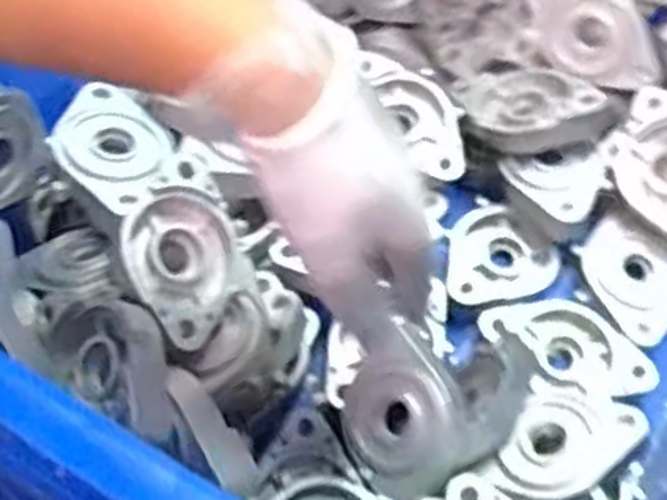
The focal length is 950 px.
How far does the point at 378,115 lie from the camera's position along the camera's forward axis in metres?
0.339

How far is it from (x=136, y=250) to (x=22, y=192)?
0.067m

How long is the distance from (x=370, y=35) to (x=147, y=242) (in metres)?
0.240

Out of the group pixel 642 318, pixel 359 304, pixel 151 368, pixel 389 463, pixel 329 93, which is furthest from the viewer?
pixel 642 318

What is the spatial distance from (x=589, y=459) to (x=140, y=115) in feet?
1.010

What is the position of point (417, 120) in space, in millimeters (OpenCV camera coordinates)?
(55, -86, 629)

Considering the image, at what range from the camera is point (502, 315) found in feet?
1.881

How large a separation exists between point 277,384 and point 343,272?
156mm

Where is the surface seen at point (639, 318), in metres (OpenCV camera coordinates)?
(0.186, 0.042, 0.582)

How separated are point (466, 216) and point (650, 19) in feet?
0.553

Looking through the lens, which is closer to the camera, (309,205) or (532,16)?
(309,205)

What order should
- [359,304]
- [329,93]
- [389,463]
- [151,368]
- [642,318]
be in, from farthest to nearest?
[642,318], [389,463], [151,368], [359,304], [329,93]

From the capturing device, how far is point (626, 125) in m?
0.610

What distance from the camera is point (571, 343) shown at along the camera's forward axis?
579mm

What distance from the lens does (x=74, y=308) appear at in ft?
1.496

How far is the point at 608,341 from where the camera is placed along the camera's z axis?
0.575 meters

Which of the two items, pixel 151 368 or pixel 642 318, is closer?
pixel 151 368

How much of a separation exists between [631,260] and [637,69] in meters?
0.124

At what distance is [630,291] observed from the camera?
0.593 meters

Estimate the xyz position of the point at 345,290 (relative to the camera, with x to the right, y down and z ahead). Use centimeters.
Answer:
(0.5, 1.6, 38.2)

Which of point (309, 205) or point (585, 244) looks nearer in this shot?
point (309, 205)

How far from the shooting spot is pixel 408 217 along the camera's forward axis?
0.364m

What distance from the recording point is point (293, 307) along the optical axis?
531 mm
